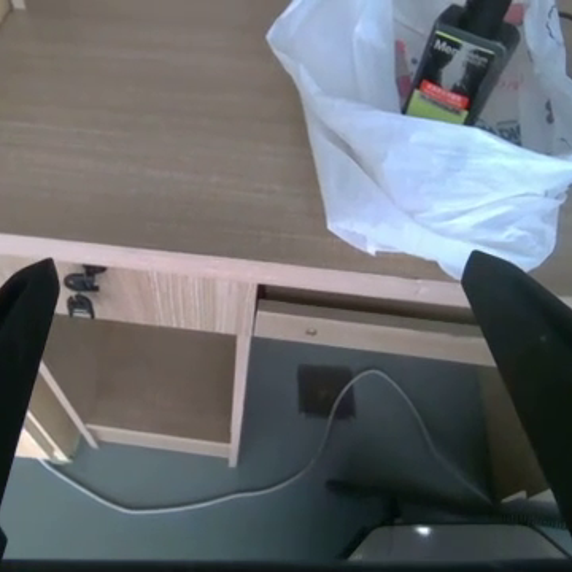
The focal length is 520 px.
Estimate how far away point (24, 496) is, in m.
0.875
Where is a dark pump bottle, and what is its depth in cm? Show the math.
Pixel: (472, 40)
Edge pixels: (428, 44), (499, 75)
Size in the image = sqrt((499 - 428)^2 + (75 - 44)^2) = 77 px
True size ≈ 5.7 cm
Depth = focal length * true size / size in the image = 520 * 5.7 / 77 = 38.5 cm
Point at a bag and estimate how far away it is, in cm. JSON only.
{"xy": [440, 189], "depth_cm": 31.4}
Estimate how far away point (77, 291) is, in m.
0.434
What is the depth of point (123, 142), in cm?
42.8
